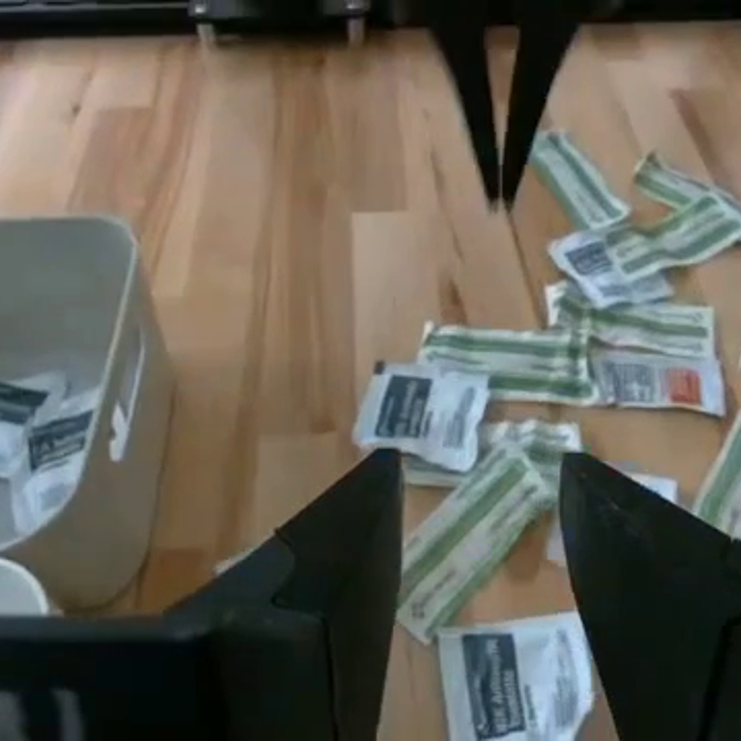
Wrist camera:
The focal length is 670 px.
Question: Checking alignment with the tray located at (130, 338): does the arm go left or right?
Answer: left

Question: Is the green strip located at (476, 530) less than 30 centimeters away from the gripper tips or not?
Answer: yep

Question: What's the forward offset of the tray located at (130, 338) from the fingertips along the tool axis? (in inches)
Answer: Around 5.4 inches to go.

